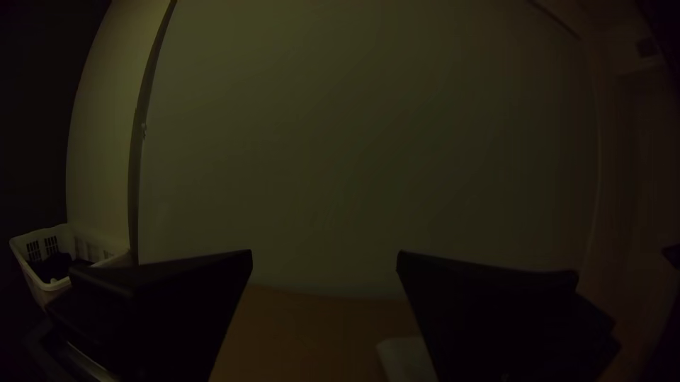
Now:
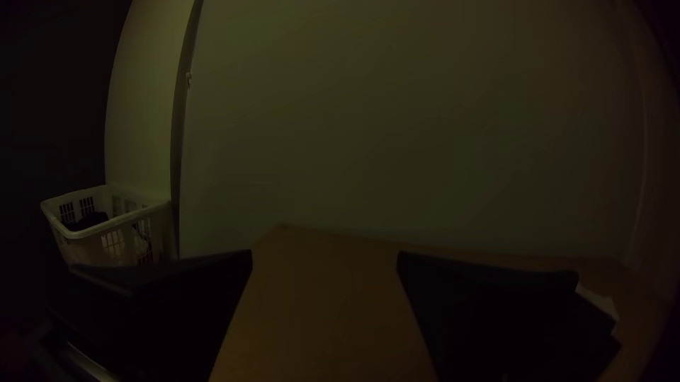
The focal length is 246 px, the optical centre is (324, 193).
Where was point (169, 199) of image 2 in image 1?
[129, 248]
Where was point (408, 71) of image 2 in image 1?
[349, 138]
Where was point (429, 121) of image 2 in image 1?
[367, 187]
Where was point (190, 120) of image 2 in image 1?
[146, 175]
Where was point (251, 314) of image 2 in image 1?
[213, 373]
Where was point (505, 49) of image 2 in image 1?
[450, 108]
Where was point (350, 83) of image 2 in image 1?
[293, 151]
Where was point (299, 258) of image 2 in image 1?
[249, 318]
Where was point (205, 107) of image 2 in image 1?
[159, 164]
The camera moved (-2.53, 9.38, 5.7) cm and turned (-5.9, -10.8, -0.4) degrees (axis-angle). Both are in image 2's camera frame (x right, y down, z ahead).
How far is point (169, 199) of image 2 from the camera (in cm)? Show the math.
In image 1: (129, 248)
Lens distortion: too large to triangulate
Depth ~ 72.3 cm
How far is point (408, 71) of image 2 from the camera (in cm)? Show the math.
In image 1: (349, 138)
Lens distortion: too large to triangulate
Depth ~ 50.0 cm
